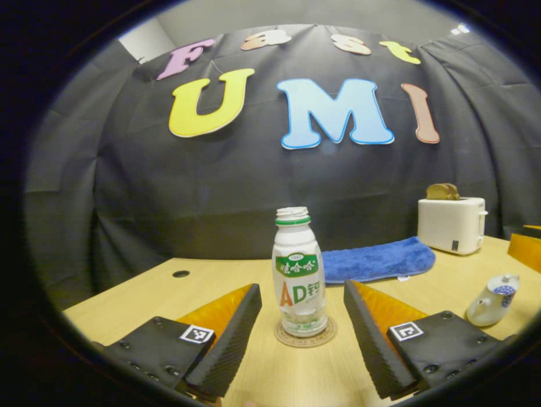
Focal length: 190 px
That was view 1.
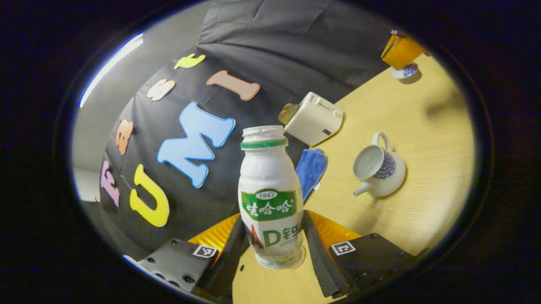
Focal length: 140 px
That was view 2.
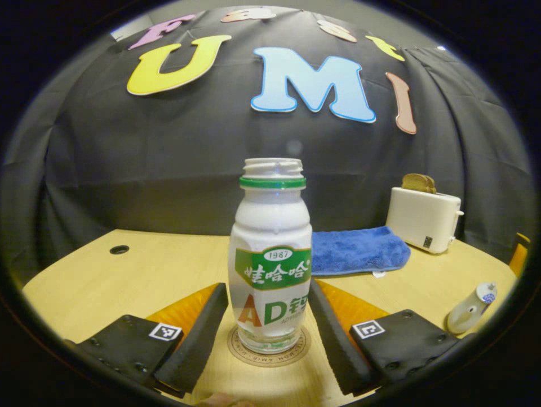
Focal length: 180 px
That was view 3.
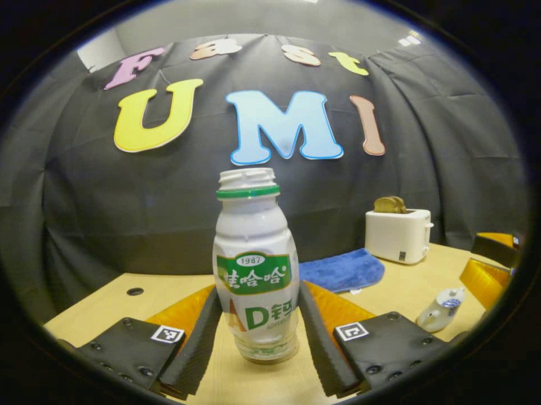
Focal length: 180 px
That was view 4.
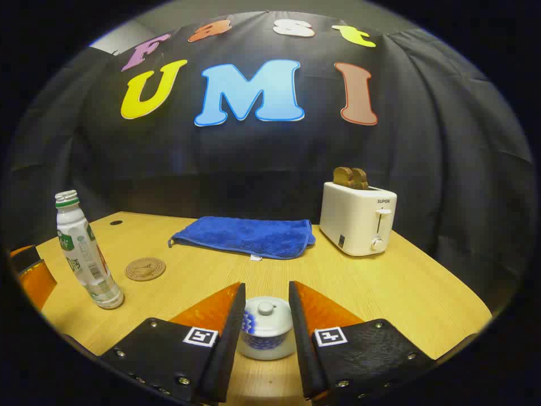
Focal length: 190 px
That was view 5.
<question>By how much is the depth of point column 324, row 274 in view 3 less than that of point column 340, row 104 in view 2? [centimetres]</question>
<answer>30cm</answer>
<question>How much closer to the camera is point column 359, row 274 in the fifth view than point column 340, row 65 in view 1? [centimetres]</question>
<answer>22cm</answer>
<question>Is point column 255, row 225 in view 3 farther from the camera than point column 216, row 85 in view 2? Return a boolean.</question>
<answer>False</answer>
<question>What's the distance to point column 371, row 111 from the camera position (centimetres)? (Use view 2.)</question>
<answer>31cm</answer>
